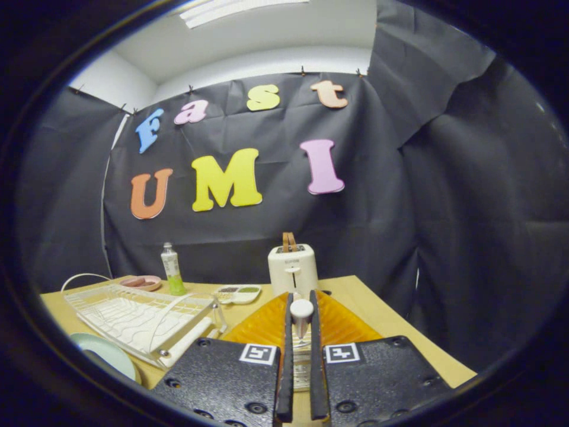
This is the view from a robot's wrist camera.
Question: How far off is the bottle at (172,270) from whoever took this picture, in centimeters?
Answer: 54.5

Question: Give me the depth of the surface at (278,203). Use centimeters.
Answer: 80.8

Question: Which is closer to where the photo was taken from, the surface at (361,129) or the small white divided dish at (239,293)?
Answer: small white divided dish at (239,293)

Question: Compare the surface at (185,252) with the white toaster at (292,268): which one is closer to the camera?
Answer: white toaster at (292,268)

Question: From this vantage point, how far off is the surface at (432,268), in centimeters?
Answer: 60.4

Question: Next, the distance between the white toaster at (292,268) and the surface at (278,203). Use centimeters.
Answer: 43.0

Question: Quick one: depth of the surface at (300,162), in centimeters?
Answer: 83.5

